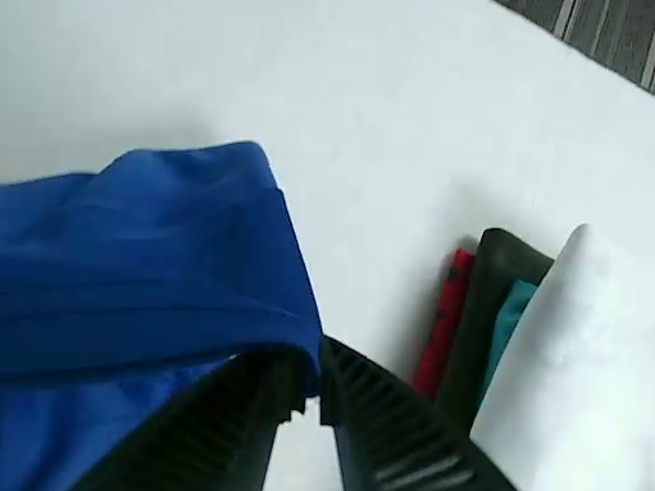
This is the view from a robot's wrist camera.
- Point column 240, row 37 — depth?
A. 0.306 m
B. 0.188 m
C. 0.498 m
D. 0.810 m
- A
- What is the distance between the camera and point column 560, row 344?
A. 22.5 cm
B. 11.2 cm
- A
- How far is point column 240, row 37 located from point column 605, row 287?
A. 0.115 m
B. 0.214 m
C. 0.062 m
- B
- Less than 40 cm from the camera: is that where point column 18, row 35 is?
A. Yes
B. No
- A
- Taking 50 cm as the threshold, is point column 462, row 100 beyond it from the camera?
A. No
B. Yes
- A
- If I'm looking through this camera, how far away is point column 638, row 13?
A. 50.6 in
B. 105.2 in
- A
